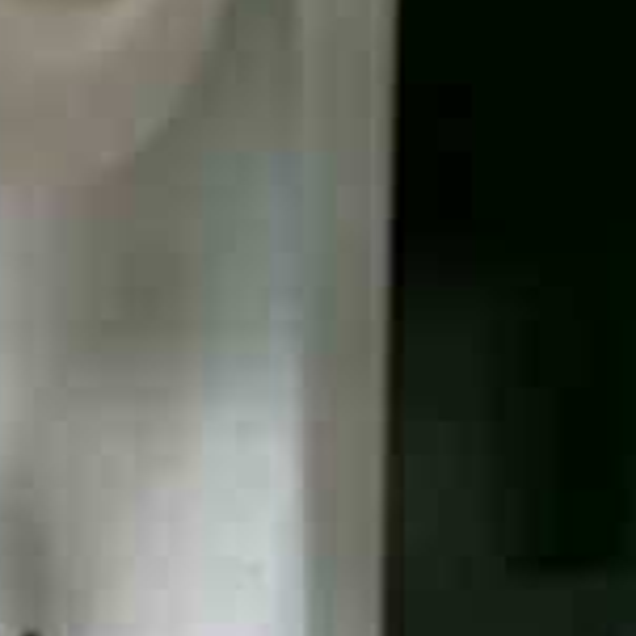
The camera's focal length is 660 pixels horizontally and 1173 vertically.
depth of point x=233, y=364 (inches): 3.7
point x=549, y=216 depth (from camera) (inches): 3.8
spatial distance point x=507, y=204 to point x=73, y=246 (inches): 2.4
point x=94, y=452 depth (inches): 3.8
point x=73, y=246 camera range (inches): 3.5
